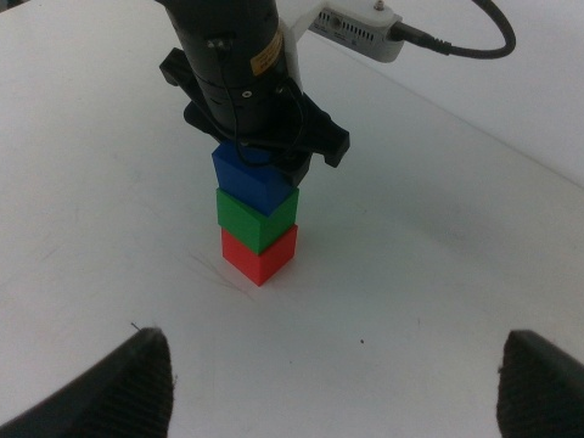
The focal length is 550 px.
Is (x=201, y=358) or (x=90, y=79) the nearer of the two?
(x=201, y=358)

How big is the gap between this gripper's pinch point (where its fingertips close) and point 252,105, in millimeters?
229

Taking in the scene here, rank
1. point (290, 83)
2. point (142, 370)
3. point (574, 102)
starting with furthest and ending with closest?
point (574, 102) > point (290, 83) > point (142, 370)

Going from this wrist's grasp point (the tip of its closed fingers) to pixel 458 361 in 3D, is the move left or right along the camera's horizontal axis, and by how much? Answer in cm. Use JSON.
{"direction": "right", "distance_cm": 14.0}

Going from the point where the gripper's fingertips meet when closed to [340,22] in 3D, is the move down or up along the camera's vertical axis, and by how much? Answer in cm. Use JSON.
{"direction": "up", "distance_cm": 16.0}

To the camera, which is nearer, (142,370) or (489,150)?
(142,370)

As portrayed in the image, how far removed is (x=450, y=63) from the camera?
674 mm

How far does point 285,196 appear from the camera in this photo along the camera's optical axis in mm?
444

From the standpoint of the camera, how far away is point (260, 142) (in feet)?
1.182

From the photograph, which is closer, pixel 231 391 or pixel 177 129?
pixel 231 391

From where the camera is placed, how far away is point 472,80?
2.196ft

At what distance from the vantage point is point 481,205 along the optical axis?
618mm

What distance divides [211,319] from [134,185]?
0.176 m

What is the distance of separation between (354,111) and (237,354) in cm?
36.0

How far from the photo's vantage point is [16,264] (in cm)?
50.1

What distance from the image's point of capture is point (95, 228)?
1.758 ft

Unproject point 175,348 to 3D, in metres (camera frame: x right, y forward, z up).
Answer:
(-0.099, 0.469, -0.110)

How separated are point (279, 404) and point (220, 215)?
0.163m

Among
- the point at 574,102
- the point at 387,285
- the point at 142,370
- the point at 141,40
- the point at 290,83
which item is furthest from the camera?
the point at 141,40

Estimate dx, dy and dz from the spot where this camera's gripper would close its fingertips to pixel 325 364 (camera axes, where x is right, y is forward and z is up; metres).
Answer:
(0.020, 0.357, -0.093)

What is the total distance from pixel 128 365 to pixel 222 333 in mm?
394

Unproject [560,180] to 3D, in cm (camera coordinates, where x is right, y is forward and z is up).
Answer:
(32.3, 66.0, 4.6)

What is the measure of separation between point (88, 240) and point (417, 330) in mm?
322

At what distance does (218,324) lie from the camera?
48.7 cm

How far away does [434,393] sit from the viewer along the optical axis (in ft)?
1.545

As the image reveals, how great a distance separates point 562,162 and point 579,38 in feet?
0.503

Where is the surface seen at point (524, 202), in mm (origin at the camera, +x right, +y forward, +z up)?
(268, 630, 19)
